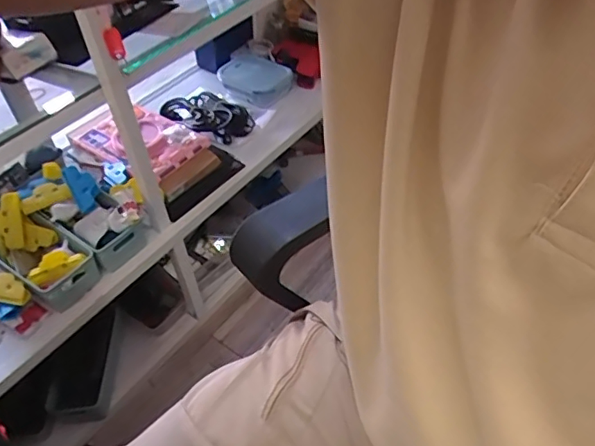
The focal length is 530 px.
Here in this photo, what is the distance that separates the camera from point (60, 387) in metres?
1.027

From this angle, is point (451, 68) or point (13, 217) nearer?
point (451, 68)

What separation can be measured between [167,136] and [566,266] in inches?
39.68

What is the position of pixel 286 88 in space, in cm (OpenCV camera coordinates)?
(-2.6, -32.4, 127.8)

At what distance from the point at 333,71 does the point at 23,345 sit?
80.4 cm

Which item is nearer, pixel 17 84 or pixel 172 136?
pixel 17 84

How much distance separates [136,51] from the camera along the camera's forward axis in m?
0.791

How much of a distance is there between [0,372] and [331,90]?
0.796m

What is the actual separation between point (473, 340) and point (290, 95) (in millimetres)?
1103

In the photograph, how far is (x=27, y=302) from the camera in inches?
33.98

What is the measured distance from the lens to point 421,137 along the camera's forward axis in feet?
0.731

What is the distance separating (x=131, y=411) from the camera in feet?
3.595

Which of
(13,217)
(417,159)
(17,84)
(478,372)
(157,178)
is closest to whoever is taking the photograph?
(417,159)

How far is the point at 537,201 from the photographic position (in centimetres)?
20.0

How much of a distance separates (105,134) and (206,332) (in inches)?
19.71

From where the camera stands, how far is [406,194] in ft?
0.779

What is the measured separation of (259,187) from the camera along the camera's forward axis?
1.354 metres

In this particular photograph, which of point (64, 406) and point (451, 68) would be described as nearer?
point (451, 68)

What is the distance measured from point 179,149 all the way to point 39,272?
0.370 meters

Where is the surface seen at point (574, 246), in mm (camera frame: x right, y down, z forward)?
(105, 9, 200)

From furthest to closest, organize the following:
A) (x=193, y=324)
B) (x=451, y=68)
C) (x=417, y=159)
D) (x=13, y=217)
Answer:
(x=193, y=324)
(x=13, y=217)
(x=417, y=159)
(x=451, y=68)

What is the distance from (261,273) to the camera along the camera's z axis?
528mm

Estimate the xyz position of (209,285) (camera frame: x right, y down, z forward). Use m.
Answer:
(-0.210, 0.150, 1.269)
